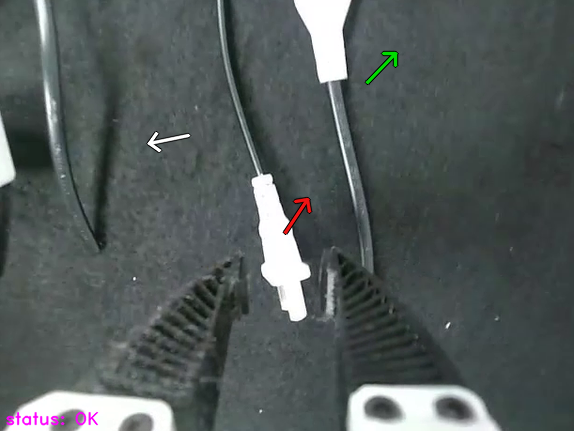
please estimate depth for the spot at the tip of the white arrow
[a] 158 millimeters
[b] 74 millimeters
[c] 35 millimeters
[a] 158 millimeters
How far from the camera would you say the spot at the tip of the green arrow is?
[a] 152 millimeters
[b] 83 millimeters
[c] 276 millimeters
[a] 152 millimeters
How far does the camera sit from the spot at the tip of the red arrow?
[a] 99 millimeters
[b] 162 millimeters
[b] 162 millimeters
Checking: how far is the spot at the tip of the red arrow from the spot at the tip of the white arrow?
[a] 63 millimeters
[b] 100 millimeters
[a] 63 millimeters
